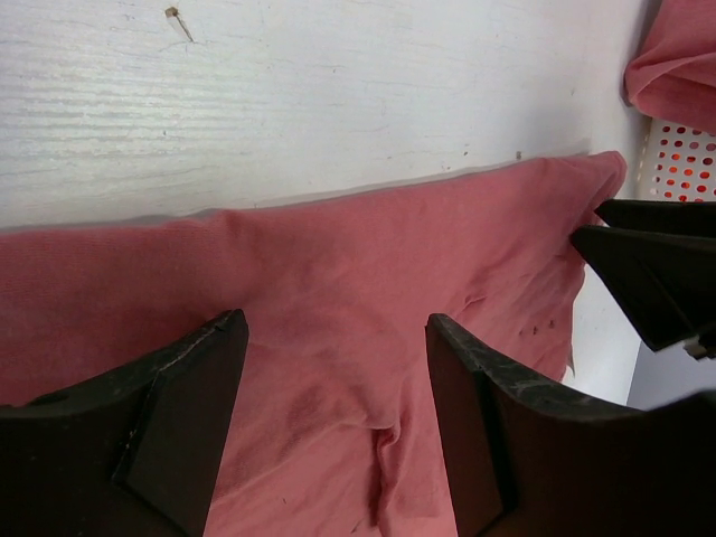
### Identify the one closer to the camera: pixel column 476, row 396 or pixel column 360, row 226.
pixel column 476, row 396

### Identify the one closer to the camera: pixel column 534, row 172 or pixel column 612, row 344.
pixel column 534, row 172

### Identify the one closer to the camera: pixel column 171, row 391 or pixel column 415, row 348.
pixel column 171, row 391

### Compute the norm of the vector from pixel column 415, row 348 to pixel column 360, row 226. Measure in meters. Digits only.
0.078

### what's the real distance pixel column 612, row 344 to pixel column 469, row 479
Measure in meters. Digits only.
0.490

### How much distance separates the camera from pixel column 469, row 479? Measure in meters. Digits only.
0.096

